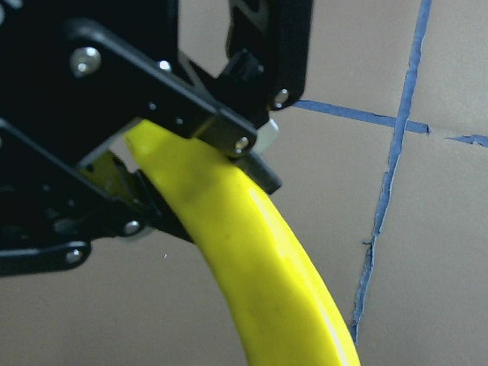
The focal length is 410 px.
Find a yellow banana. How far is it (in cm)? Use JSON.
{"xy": [288, 321], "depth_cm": 12.6}
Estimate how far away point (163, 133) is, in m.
0.15
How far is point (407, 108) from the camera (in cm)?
36.3
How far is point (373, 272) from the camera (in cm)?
31.3
